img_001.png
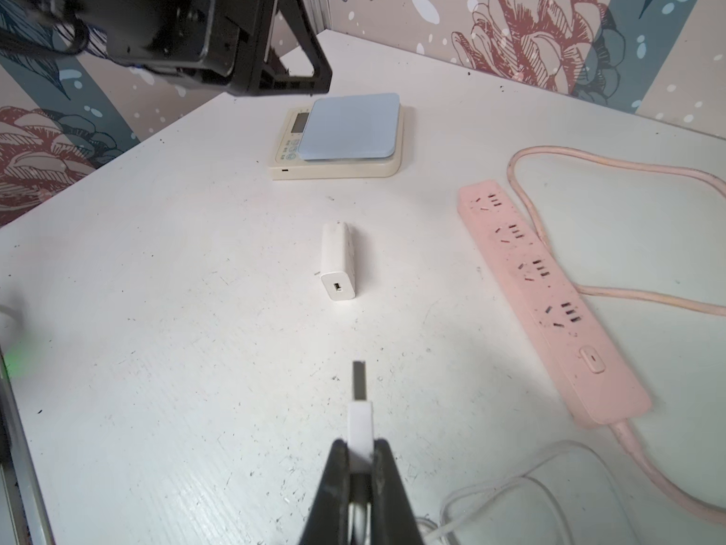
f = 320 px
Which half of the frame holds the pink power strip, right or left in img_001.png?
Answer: Right
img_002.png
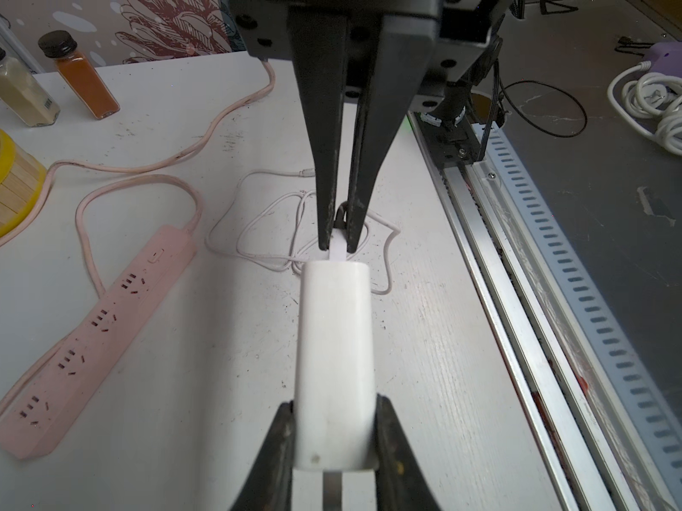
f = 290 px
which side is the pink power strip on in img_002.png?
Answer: Left
